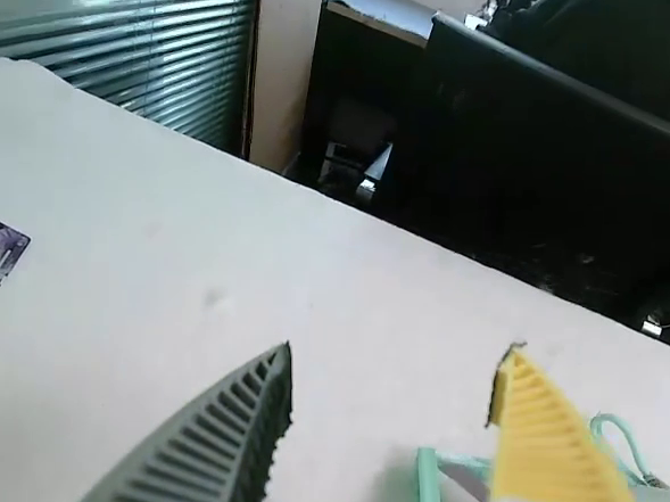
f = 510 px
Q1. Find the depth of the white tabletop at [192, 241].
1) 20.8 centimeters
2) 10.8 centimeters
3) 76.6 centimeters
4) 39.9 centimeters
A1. 4)

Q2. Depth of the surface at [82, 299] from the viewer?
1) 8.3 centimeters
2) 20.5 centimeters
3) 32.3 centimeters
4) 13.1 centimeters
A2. 3)

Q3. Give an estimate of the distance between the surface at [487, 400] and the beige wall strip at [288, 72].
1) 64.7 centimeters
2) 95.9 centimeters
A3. 2)

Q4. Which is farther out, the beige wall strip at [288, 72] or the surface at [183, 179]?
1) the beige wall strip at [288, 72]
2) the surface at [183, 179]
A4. 1)

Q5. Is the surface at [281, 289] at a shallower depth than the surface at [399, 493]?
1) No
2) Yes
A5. 1)

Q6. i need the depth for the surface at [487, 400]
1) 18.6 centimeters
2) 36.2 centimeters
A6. 2)

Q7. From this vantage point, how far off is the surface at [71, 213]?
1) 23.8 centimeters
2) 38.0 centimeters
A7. 2)

